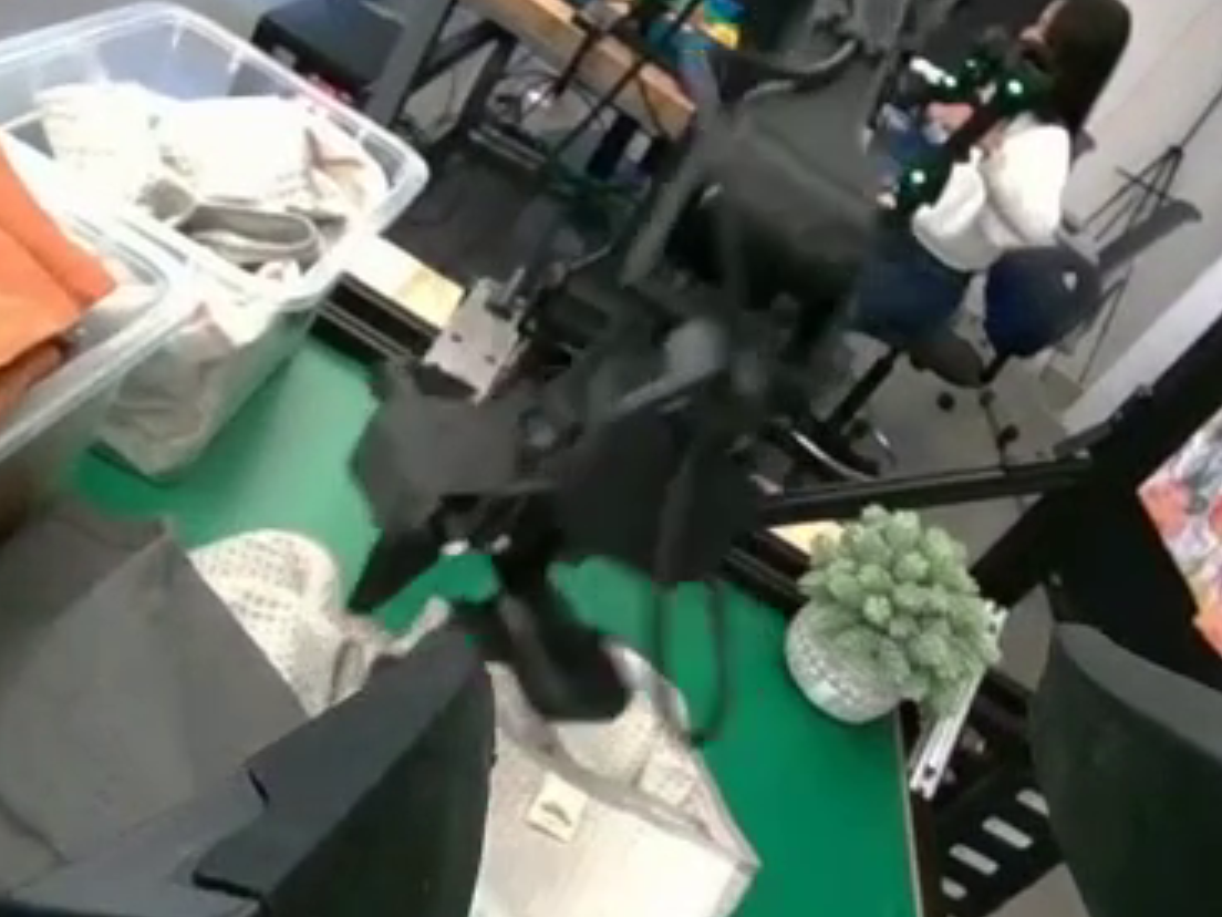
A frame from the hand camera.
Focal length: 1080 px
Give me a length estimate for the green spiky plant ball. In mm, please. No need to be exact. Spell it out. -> one hundred seventy-five millimetres
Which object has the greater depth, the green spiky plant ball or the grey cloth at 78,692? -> the green spiky plant ball
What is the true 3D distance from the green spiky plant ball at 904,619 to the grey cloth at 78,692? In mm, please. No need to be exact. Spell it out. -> five hundred seventy-seven millimetres
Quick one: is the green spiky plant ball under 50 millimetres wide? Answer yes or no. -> no
